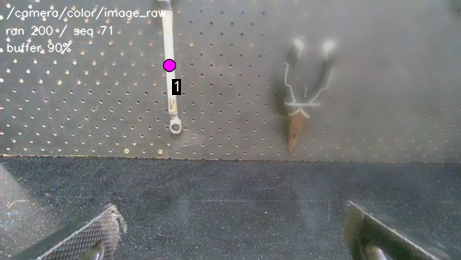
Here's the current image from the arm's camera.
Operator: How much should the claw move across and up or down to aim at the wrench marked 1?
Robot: Shift it 9 cm left and 1 cm up.
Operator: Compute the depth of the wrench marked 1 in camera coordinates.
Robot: That's 31 cm.
